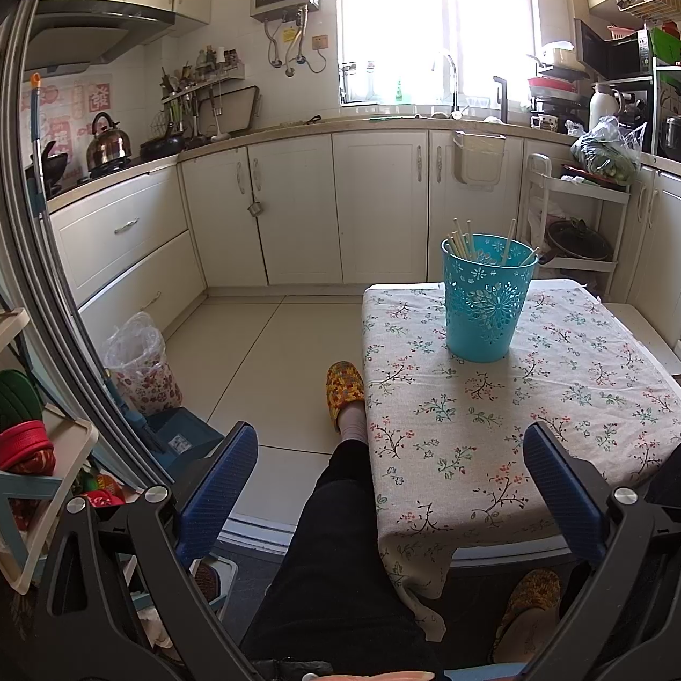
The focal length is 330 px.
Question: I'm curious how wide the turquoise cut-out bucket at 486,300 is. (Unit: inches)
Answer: Close to 4.5 in.

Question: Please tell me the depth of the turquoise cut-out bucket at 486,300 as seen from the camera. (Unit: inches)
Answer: I'd say 16.3 in.

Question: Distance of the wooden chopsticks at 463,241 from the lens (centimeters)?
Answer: About 47.4 cm.

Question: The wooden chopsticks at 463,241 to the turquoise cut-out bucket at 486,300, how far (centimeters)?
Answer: I get 11.4 cm.

